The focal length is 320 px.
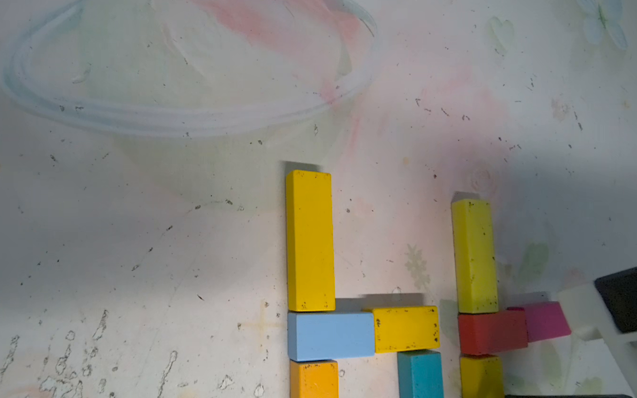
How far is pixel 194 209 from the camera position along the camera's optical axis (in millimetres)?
197

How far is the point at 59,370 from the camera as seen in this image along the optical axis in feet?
0.473

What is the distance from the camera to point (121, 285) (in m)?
0.168

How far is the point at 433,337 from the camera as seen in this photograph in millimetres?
245

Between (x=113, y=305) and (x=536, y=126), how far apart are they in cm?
41.3

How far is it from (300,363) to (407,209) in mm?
146

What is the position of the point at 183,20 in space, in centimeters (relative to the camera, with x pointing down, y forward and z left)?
(-11.2, 22.1, 9.3)

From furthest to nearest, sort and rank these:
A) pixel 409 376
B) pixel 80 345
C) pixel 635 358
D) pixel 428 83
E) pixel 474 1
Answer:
pixel 474 1
pixel 428 83
pixel 409 376
pixel 635 358
pixel 80 345

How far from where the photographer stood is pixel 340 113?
0.871 ft

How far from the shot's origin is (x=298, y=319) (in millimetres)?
199

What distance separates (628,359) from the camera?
179mm

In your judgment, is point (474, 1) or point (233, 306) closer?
point (233, 306)

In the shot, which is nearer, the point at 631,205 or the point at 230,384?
the point at 230,384

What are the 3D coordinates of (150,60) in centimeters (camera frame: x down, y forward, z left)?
(-8.3, 20.5, 11.0)

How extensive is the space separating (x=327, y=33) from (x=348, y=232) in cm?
14.9

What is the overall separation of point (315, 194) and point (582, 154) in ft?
1.101

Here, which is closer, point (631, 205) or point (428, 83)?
point (428, 83)

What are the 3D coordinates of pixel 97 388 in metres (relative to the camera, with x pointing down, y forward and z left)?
(0.098, 0.150, 0.123)

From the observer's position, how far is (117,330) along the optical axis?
162 millimetres

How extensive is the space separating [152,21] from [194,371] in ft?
0.700

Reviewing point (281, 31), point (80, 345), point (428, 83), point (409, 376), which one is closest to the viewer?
point (80, 345)

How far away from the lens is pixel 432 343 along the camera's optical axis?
244 mm

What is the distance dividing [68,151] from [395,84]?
25.0 centimetres
